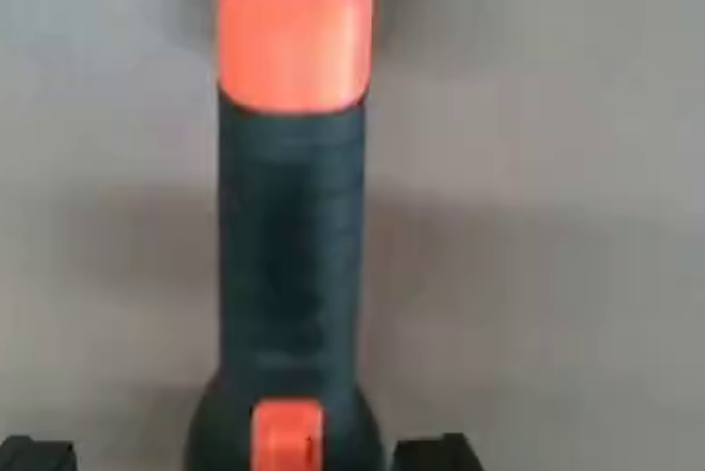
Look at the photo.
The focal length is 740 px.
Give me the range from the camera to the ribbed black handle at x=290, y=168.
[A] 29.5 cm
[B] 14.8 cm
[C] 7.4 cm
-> B
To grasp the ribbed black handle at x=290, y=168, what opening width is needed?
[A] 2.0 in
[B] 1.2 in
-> B
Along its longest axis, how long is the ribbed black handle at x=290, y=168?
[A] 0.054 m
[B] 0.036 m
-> A
